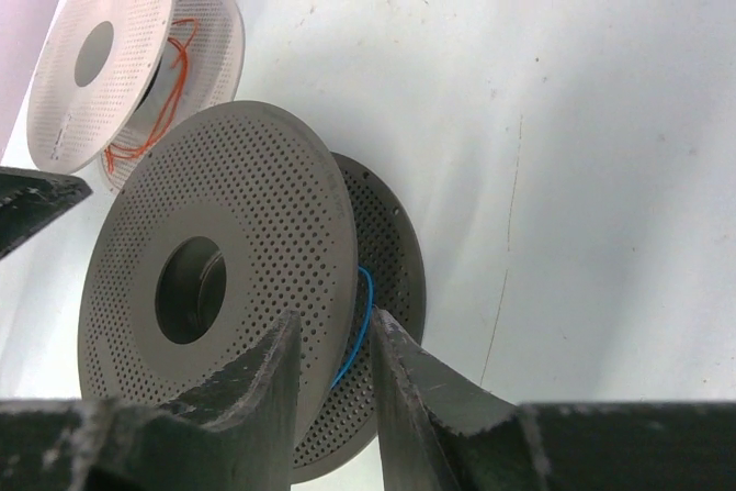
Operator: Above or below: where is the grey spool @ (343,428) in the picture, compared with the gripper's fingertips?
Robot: Below
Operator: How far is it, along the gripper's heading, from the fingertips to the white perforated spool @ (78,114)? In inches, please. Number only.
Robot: 9
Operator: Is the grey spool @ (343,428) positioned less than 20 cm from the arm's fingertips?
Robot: Yes
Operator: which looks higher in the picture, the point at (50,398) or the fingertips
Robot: The fingertips
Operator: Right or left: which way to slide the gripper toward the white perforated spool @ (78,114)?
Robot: left
